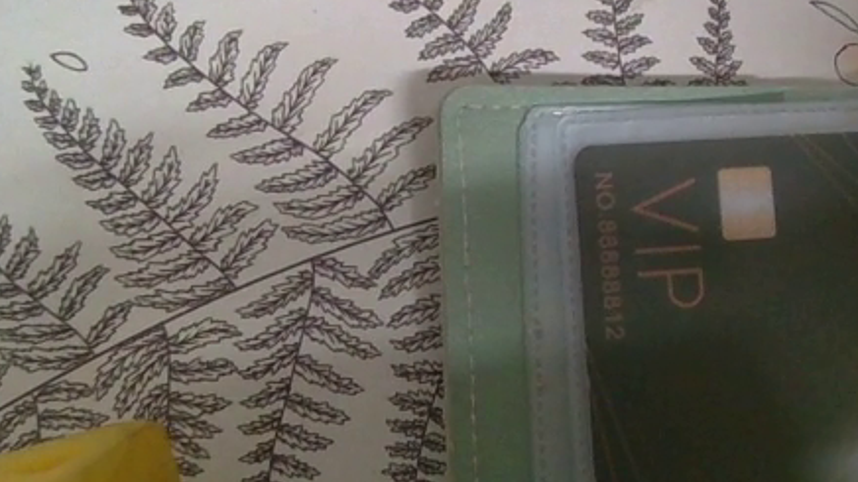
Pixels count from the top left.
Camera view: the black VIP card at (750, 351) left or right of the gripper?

Aligning the TCP with the black VIP card at (750, 351) requires a shift to the right.

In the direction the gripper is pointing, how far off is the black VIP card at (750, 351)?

The gripper's remaining advance to be level with the black VIP card at (750, 351) is 0.9 in.

